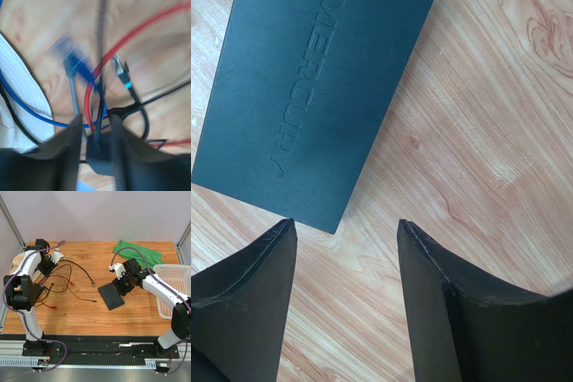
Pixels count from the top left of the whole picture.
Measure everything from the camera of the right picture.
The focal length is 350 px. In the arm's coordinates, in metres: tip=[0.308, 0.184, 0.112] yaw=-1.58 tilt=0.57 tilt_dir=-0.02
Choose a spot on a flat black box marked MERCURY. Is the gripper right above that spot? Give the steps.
Flat black box marked MERCURY: at (306, 100)
Spot straight below the gripper: (346, 180)
Gap right in the image ≈ -0.022 m
Gap up in the image ≈ 0.050 m
Image right, in the arm's axes = (cos(yaw), sin(yaw)) = (cos(-1.58), sin(-1.58)) = (-0.009, -1.000)
Image up, in the arm's axes = (-sin(yaw), cos(yaw)) = (1.000, -0.009)
Move = gap right × image right + gap up × image up = -0.022 × (-0.009, -1.000) + 0.050 × (1.000, -0.009) = (0.050, 0.022) m
New position = tip + move = (0.308, 0.184) + (0.050, 0.022) = (0.358, 0.206) m
Distance to move = √(0.050² + 0.022²) = 0.055 m
Lined up (within 0.02 m)? 0.055 ≥ 0.02, so no
